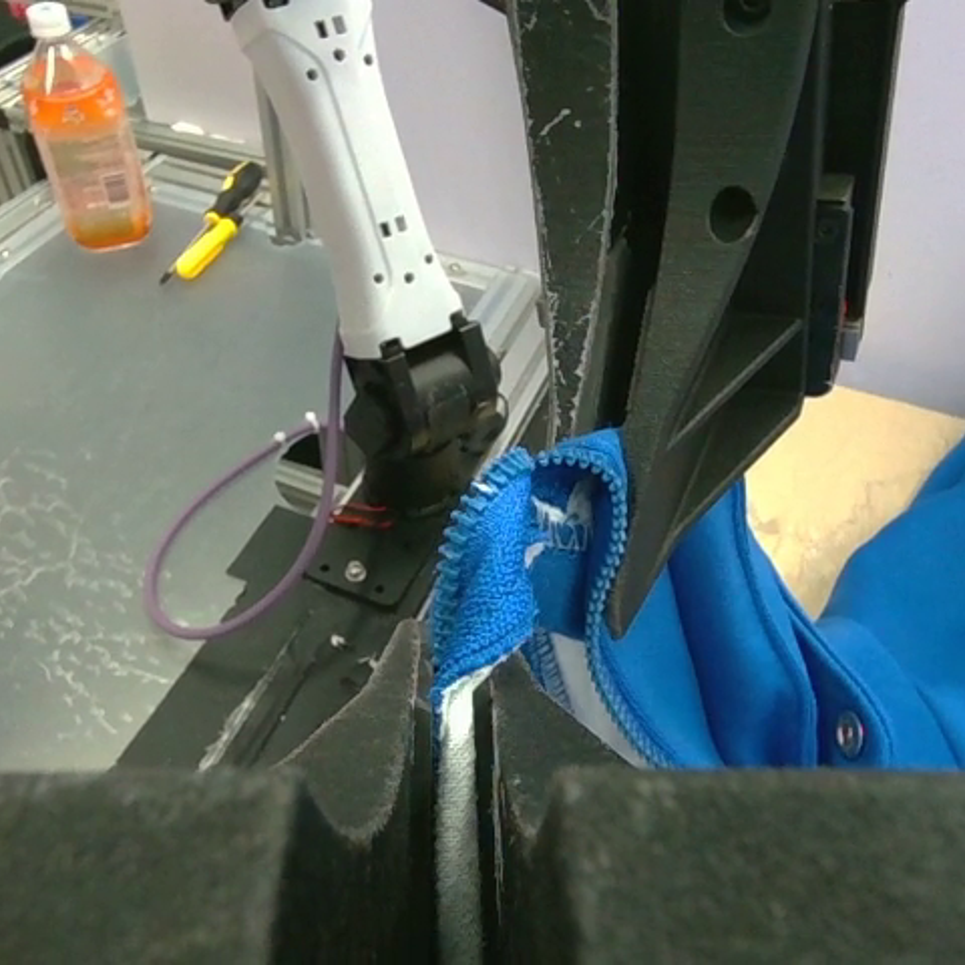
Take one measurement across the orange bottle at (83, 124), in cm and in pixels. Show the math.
Physical size ≈ 9.0 cm
Opposite edges: (36, 138), (125, 112)
Apparent size = sqrt((125 - 36)^2 + (138 - 112)^2) = 93 px
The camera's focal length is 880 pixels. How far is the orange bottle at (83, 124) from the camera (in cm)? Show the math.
Depth = focal length * physical size / apparent size = 880 * 9.0 / 93 = 85.2 cm
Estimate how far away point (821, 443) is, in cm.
70.4
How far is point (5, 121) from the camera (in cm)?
148.4
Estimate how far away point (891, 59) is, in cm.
16.5
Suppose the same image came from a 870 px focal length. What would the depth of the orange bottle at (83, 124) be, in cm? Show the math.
Depth = focal length * physical size / apparent size = 870 * 9.0 / 93 = 84.2 cm
